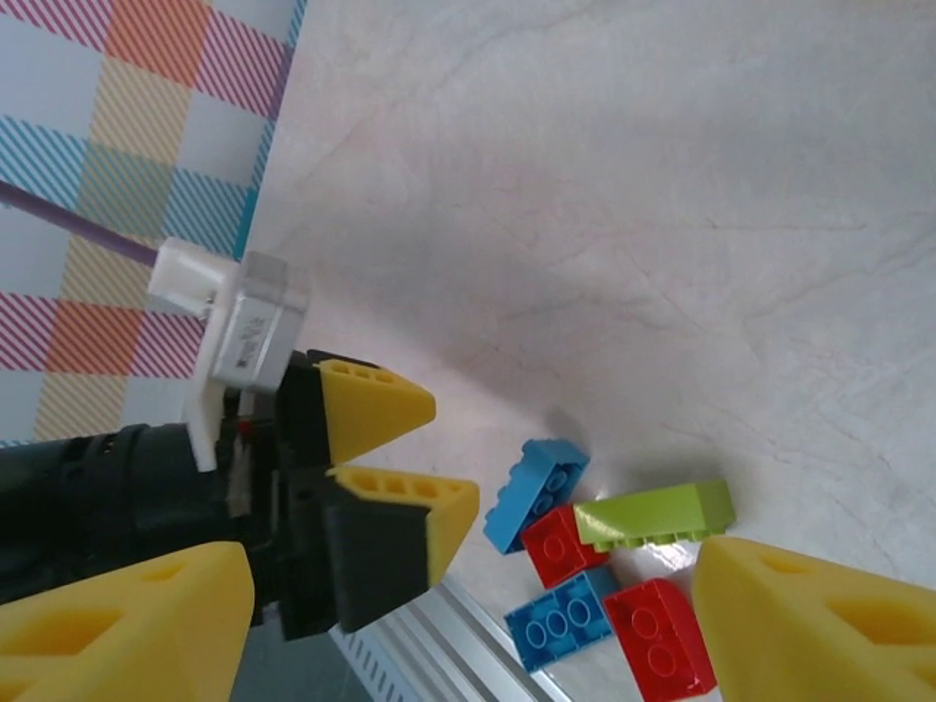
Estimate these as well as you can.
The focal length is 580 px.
To slide the lime green studded brick at (693, 511) until it touches the blue brick at (544, 478), which way, left or right, must the lime green studded brick at (693, 511) be pushed as seen in the image? left
For an observer opposite the camera and looking at it, does the blue brick at (544, 478) appear to the right of the lime green studded brick at (693, 511)? yes
